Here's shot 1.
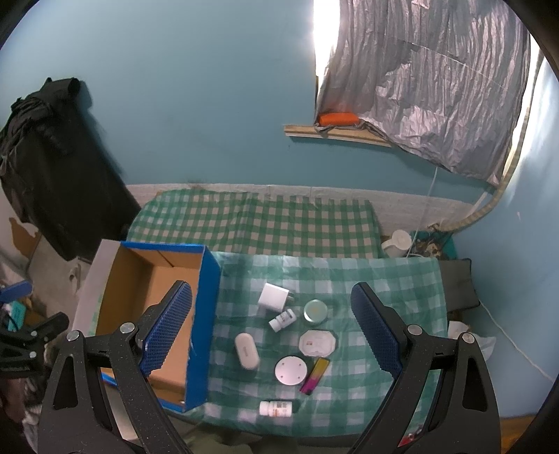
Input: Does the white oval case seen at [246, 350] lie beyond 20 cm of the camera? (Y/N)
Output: Y
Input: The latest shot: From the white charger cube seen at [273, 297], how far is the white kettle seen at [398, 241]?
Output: 84.8 cm or so.
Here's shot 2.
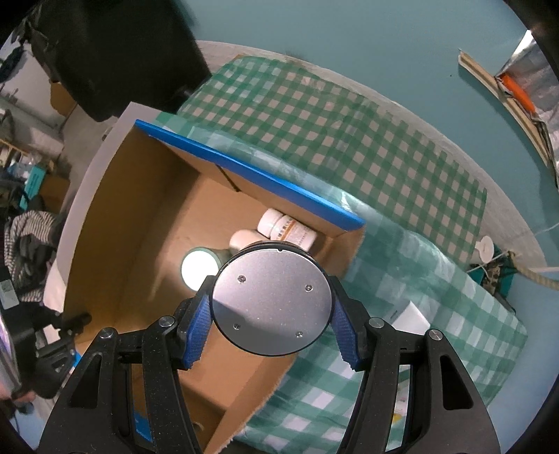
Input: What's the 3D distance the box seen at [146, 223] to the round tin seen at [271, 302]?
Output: Around 22.3 cm, point to point.
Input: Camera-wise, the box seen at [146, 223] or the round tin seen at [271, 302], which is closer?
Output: I'd say the round tin.
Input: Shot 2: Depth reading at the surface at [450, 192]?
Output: Roughly 52.2 cm.
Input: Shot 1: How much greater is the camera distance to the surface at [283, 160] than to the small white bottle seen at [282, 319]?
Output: Looks like 48.9 cm.
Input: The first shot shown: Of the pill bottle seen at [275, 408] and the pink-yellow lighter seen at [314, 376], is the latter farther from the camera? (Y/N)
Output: Y
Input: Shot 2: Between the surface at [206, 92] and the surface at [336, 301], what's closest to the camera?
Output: Looks like the surface at [336, 301].
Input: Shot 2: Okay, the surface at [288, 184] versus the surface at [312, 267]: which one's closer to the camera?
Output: The surface at [312, 267] is in front.
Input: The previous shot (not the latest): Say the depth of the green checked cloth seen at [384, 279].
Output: About 42.0 cm from the camera.
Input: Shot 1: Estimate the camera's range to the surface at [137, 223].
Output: About 97.3 cm from the camera.
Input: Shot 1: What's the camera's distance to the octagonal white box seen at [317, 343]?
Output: 34.6 cm.
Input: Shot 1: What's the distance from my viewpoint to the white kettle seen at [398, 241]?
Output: The camera is 95.0 cm from the white kettle seen at [398, 241].
